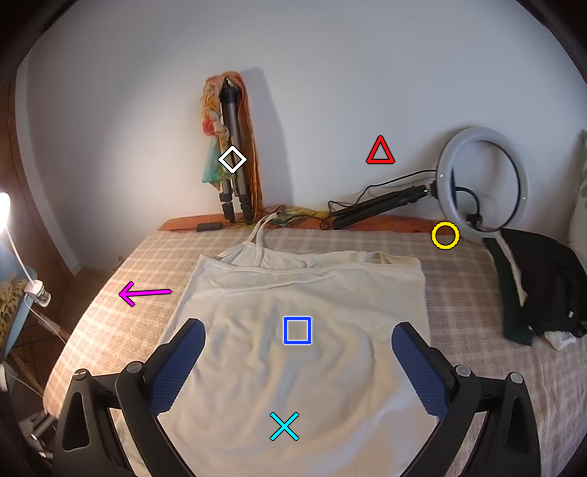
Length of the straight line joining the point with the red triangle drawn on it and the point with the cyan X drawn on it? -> 47.1 centimeters
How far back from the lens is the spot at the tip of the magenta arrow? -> 36.4 centimeters
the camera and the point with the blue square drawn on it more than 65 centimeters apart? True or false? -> false
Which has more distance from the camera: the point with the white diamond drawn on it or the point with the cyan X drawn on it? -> the point with the white diamond drawn on it
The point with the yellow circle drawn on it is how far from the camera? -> 41.0 centimeters
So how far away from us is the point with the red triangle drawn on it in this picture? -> 39.4 centimeters
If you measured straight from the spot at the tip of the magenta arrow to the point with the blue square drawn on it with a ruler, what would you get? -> 37.7 centimeters
